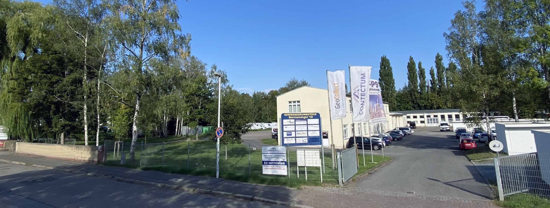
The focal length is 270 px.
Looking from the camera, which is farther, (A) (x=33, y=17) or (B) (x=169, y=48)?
(A) (x=33, y=17)

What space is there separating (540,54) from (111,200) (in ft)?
84.1

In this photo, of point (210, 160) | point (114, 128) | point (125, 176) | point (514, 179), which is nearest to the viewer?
point (514, 179)

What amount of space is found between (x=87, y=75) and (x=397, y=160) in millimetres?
28610

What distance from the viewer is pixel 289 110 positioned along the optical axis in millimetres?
33531

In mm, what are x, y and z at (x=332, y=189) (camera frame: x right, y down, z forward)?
(2240, 3345, 10672)

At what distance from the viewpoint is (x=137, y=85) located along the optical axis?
61.8 ft

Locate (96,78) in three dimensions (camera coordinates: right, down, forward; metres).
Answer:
(-16.80, -2.43, 25.53)

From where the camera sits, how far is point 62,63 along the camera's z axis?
2714 cm

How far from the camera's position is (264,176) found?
12.6m

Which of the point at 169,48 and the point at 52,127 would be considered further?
the point at 52,127

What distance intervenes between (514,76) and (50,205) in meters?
29.8

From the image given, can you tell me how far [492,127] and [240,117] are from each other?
41792 millimetres

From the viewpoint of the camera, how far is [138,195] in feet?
33.7

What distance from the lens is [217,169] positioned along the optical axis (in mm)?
12906

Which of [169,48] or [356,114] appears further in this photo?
[169,48]

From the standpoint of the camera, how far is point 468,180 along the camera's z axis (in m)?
11.8

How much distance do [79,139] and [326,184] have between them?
41.1m

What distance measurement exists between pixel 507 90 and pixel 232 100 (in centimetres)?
2297

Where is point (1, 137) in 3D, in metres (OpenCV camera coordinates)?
(-38.04, 4.62, 37.81)

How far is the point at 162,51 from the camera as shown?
2056cm

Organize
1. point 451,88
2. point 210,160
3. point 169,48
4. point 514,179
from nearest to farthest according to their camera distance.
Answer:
1. point 514,179
2. point 210,160
3. point 169,48
4. point 451,88

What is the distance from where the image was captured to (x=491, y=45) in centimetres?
2342
